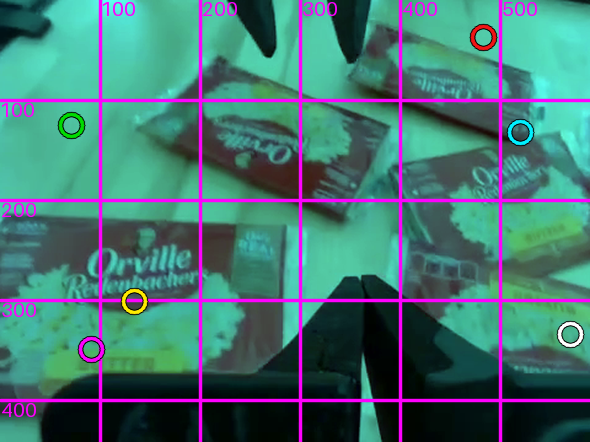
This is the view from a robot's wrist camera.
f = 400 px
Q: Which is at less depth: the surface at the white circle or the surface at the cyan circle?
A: surface at the white circle
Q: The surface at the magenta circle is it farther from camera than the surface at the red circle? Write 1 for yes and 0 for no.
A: 0
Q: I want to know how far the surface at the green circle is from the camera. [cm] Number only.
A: 30.2
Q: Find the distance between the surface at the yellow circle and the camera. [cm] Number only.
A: 21.2
